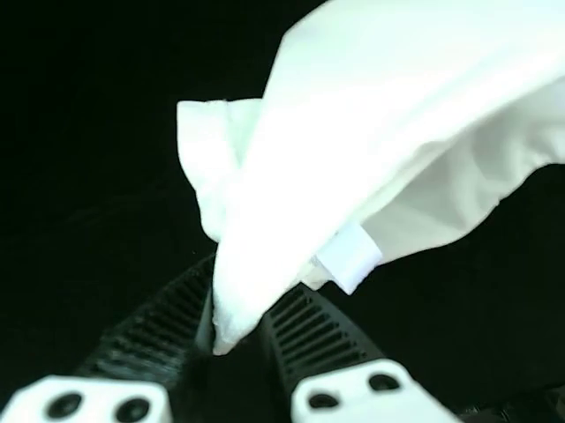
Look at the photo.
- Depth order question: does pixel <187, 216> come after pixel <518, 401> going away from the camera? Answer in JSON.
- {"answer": false}
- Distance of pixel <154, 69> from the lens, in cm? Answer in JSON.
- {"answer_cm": 22.4}
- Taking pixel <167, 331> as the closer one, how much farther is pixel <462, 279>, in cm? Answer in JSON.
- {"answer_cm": 17.7}
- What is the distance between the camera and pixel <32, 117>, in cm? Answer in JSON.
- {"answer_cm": 23.6}
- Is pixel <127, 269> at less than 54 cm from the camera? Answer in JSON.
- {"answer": true}
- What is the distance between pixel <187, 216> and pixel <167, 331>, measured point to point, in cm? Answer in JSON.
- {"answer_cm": 16.1}
